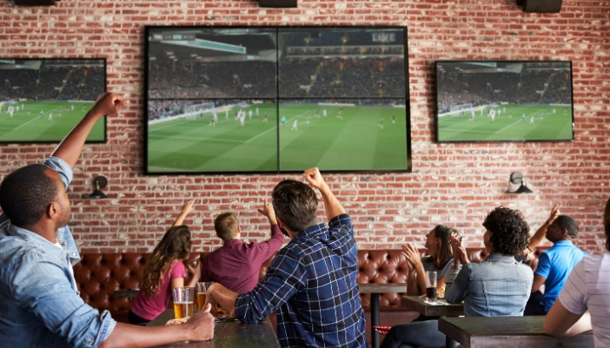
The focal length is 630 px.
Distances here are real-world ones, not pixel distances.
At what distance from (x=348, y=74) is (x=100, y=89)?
2.45 meters

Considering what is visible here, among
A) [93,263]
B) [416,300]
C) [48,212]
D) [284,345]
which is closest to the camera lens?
[48,212]

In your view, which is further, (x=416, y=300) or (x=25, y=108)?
(x=25, y=108)

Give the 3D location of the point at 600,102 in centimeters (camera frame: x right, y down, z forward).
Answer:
(303, -73, 650)

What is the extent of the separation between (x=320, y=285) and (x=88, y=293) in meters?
4.08

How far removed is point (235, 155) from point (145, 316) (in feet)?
7.75

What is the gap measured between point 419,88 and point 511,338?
4617 millimetres

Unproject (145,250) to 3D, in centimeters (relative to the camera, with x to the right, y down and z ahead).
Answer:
(-155, 74, 616)

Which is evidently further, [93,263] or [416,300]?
[93,263]

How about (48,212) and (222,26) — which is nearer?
(48,212)

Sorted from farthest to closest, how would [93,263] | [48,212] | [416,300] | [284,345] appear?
[93,263]
[416,300]
[284,345]
[48,212]

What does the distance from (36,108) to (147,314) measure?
3024mm

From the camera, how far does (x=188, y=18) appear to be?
20.7ft

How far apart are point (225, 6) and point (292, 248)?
177 inches

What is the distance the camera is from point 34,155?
617cm

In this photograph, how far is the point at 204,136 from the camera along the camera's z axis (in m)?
6.17

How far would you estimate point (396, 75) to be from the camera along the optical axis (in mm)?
6301

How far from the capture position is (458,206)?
6352 millimetres

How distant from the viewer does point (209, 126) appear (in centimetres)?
618

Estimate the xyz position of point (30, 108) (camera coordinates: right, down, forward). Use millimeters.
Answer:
(-2674, -644, 6184)

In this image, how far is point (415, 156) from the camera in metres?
6.34

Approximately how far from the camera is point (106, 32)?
6.29 metres

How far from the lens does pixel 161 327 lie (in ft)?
5.97
